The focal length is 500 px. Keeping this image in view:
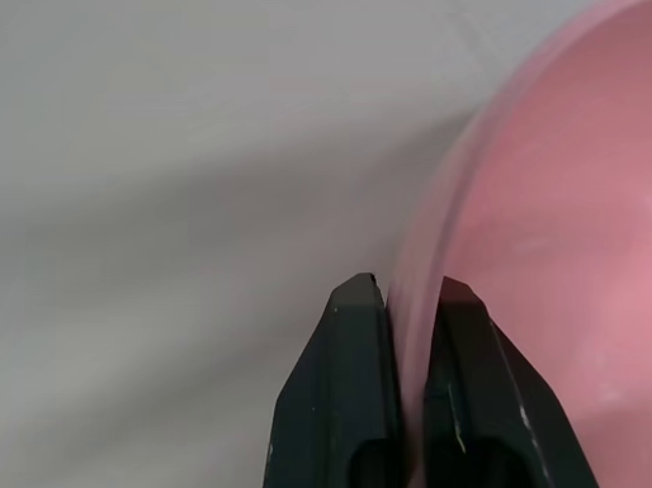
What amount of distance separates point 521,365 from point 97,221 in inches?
3.99

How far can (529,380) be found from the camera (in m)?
0.064

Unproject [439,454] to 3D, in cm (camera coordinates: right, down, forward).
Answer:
(1.4, 2.6, 6.1)

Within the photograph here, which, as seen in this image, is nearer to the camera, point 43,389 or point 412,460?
point 412,460

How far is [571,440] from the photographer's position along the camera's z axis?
2.35 inches

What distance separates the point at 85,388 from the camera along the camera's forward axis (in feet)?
0.355

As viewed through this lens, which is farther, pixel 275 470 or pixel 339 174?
pixel 339 174

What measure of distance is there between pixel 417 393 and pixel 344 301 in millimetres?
17

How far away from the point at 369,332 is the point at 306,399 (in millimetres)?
12

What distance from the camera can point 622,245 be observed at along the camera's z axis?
0.421 feet

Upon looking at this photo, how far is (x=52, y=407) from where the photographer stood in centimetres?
10.7

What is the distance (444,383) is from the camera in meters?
0.064

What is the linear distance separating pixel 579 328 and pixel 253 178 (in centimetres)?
9.6

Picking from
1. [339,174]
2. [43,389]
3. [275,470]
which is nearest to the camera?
[275,470]

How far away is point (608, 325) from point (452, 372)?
0.288 feet

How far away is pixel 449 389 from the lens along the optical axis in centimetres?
6.3

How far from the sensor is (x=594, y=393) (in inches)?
5.10

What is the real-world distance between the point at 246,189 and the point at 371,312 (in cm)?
7.7

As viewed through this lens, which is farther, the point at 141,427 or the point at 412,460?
the point at 141,427

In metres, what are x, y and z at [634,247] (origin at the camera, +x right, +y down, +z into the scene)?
(0.083, 0.001, 0.130)

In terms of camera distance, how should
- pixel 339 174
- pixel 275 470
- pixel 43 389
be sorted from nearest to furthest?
pixel 275 470, pixel 43 389, pixel 339 174

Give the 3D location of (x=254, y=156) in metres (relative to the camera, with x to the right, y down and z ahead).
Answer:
(-0.020, -0.025, 0.143)

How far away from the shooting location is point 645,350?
13.3 cm
